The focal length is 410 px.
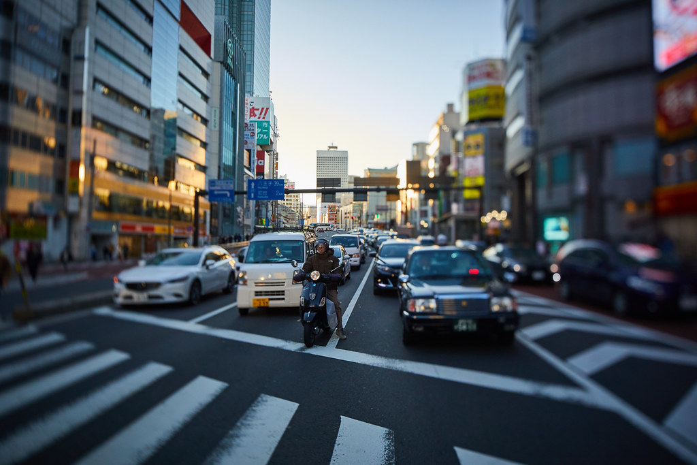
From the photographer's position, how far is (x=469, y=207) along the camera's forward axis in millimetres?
4508

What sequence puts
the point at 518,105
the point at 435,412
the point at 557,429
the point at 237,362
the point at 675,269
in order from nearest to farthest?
the point at 675,269 < the point at 518,105 < the point at 557,429 < the point at 435,412 < the point at 237,362

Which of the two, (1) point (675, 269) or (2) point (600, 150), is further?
(2) point (600, 150)

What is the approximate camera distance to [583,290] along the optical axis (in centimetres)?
202

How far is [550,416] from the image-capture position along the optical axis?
355 cm

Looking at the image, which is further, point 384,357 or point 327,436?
point 384,357

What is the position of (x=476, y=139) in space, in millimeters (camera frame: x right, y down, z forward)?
(1019, -735, 3277)

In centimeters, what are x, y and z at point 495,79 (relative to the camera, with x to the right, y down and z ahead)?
(100, -104, 280)

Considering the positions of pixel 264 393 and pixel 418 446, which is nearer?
pixel 418 446

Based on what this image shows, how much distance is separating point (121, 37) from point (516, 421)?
4276 millimetres

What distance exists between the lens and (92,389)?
2.06 metres

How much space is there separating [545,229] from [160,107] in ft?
13.5

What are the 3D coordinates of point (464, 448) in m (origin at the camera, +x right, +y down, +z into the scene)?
(0.95, 1.76, 3.38)

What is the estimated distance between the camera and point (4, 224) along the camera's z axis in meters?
1.64

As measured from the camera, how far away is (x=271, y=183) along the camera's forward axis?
43.8 metres

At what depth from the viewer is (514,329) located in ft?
16.0

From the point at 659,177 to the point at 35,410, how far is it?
253 centimetres

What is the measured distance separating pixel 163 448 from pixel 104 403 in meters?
1.04

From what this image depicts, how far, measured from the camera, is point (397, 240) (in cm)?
1755

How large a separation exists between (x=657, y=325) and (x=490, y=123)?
6.46 ft

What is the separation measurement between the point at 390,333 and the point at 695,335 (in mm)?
7412

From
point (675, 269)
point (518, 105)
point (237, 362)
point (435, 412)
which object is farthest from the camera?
point (237, 362)

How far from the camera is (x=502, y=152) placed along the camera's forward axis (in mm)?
2793
